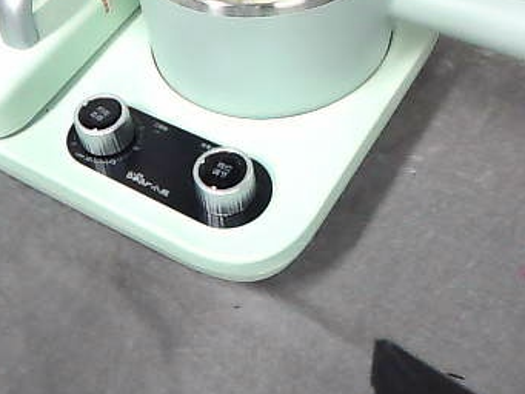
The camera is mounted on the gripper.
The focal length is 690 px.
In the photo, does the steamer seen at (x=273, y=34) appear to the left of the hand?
nope
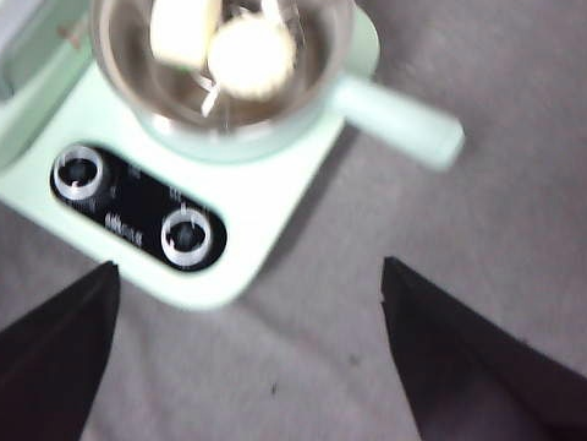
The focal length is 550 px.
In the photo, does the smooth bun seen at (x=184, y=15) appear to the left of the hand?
yep
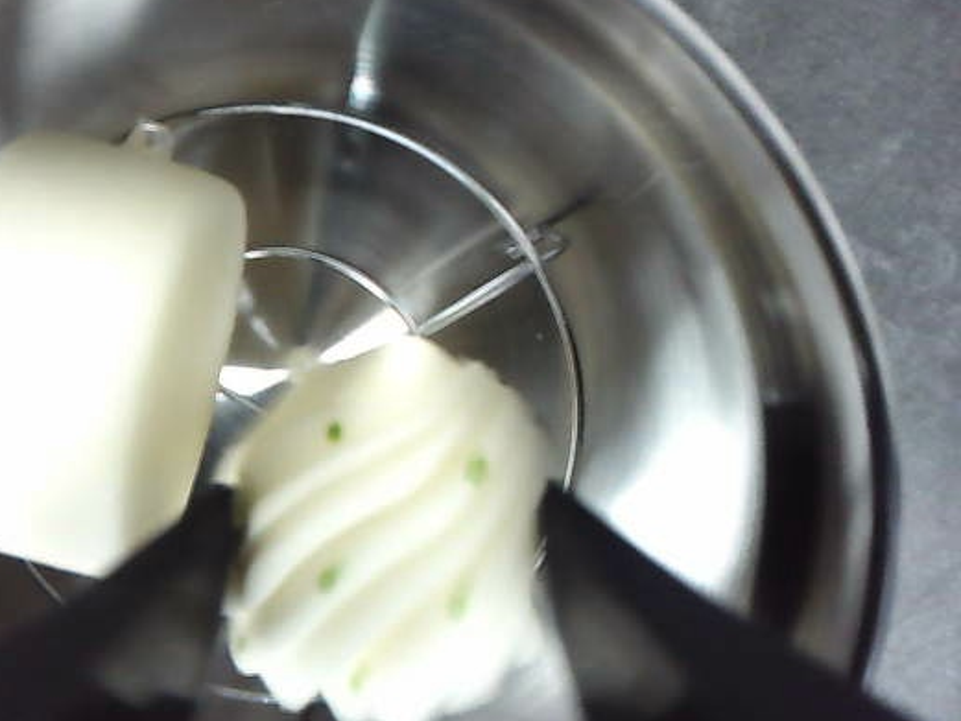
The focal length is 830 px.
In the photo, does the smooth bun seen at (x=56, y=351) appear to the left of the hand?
yep
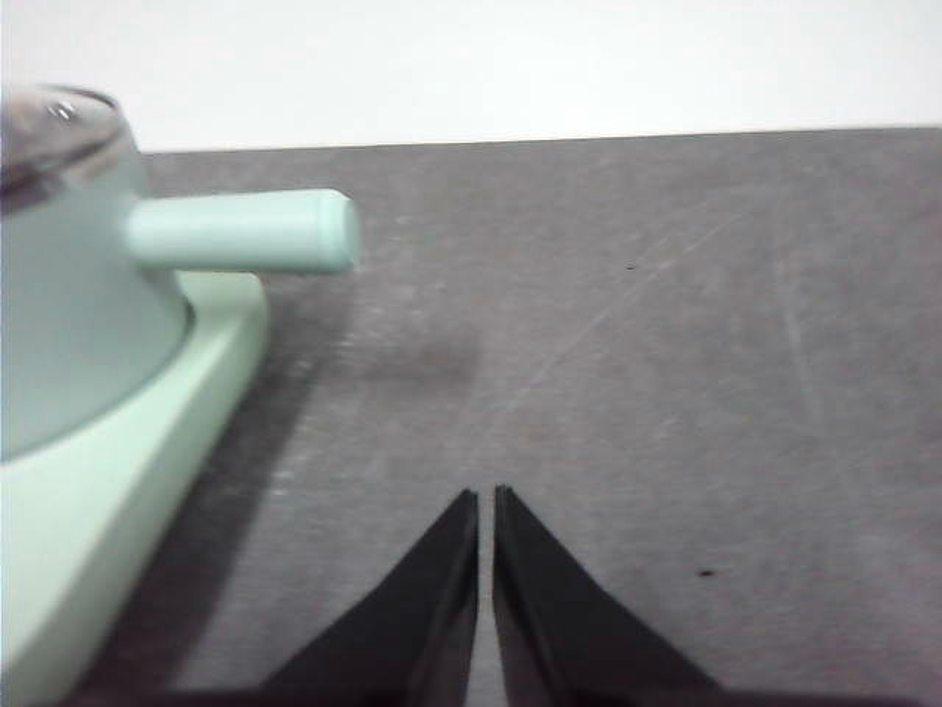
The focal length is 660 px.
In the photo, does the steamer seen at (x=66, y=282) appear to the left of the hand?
yep
